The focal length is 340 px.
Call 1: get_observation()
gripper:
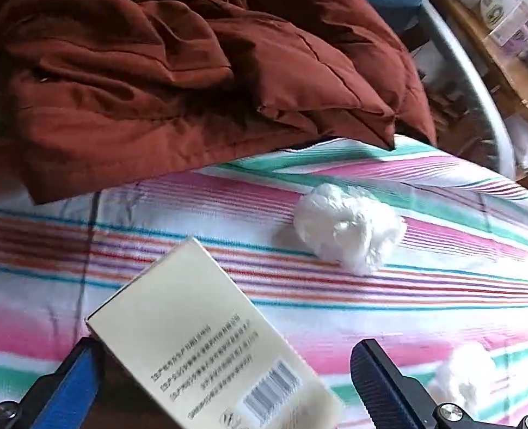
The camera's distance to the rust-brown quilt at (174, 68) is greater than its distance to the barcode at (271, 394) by 53 millimetres.
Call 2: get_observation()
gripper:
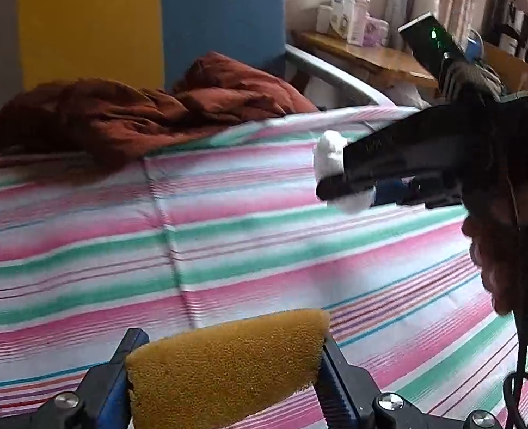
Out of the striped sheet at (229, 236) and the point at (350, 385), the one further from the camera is the striped sheet at (229, 236).
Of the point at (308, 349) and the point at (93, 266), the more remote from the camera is the point at (93, 266).
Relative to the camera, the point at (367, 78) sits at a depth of 934 millimetres.
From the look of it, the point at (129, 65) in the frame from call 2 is 763 millimetres from the camera.
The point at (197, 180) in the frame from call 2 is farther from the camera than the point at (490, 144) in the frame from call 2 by 198 millimetres.
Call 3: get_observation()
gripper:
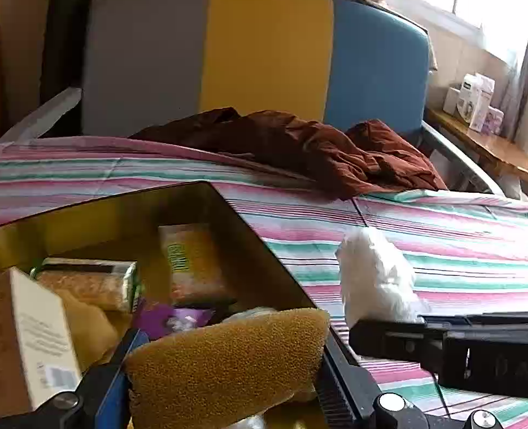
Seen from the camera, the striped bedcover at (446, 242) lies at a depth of 443 millimetres.
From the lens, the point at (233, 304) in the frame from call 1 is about 115 millimetres away.
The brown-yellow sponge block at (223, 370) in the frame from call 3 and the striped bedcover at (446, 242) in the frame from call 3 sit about 454 millimetres from each other.
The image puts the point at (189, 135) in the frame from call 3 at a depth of 643 millimetres.
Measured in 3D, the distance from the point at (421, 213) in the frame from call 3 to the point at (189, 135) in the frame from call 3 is 450 millimetres.
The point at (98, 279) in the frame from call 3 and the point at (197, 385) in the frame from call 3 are 205 millimetres apart.
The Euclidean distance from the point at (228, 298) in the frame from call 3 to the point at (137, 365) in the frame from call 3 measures 187 millimetres.
